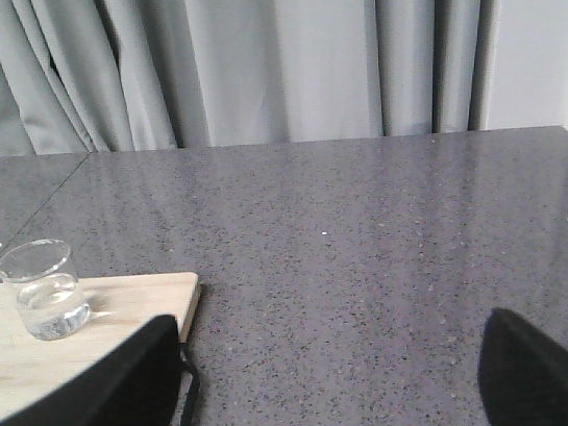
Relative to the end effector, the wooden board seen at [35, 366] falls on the left.
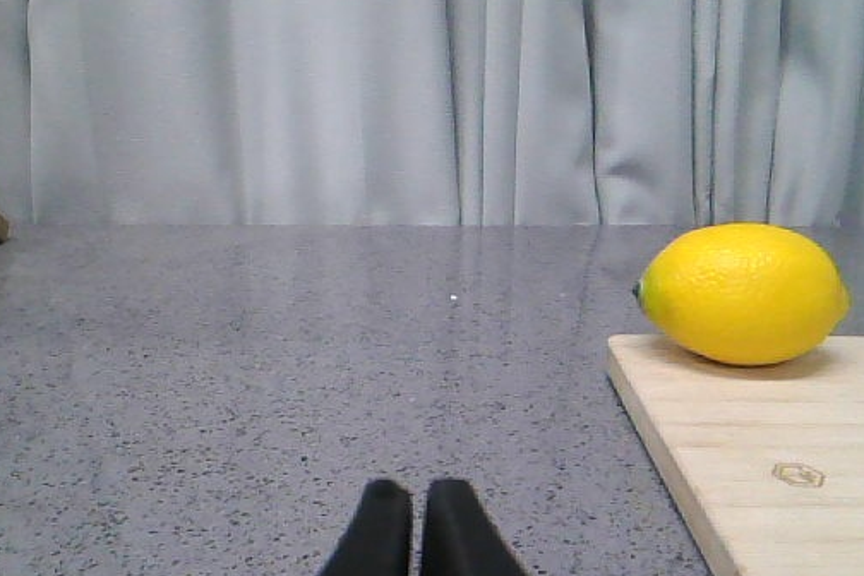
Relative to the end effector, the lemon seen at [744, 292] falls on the right.
